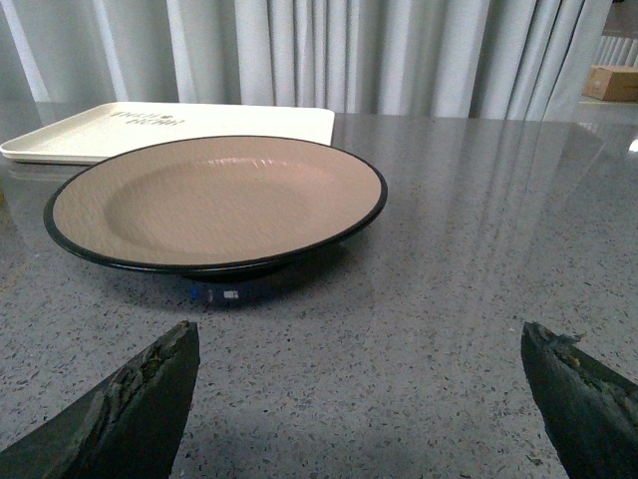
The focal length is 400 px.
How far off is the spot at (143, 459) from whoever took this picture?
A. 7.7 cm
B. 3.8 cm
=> A
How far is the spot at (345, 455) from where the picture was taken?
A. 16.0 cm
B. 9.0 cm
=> A
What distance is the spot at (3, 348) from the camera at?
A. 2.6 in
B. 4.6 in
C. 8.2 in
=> C
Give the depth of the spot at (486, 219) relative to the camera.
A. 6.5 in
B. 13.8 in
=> B
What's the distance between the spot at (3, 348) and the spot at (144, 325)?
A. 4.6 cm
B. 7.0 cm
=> B
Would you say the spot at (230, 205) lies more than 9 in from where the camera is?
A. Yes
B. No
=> A
